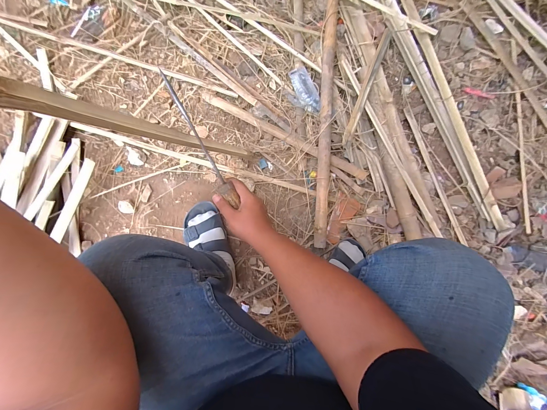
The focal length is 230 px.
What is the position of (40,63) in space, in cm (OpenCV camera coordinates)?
(-66.1, -40.2, 65.5)

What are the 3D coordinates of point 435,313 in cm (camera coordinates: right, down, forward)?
(19.5, 13.1, 27.8)

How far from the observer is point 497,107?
718mm

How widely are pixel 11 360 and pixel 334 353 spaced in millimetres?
283

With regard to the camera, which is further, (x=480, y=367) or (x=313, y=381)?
(x=313, y=381)

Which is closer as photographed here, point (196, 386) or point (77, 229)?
point (196, 386)

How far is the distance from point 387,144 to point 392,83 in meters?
0.246

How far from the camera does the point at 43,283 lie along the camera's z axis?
0.534 feet

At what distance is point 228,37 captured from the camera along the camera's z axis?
67.0cm

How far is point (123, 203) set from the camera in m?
0.661

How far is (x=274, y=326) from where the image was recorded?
0.663m

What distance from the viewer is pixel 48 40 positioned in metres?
0.662

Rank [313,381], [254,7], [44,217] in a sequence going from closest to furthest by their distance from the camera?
1. [313,381]
2. [44,217]
3. [254,7]

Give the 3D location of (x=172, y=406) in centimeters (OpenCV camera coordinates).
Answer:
(-11.5, 23.0, 26.2)

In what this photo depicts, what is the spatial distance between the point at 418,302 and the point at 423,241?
0.088 m

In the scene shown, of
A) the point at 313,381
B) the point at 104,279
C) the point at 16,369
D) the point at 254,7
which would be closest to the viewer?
the point at 16,369

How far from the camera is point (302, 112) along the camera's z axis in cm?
68.1

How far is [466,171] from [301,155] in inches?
20.05

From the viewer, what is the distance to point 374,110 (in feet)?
2.105

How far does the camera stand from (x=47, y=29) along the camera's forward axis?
0.664 metres

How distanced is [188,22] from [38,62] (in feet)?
1.434

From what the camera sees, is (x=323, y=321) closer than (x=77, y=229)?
Yes

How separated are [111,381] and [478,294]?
1.242 ft
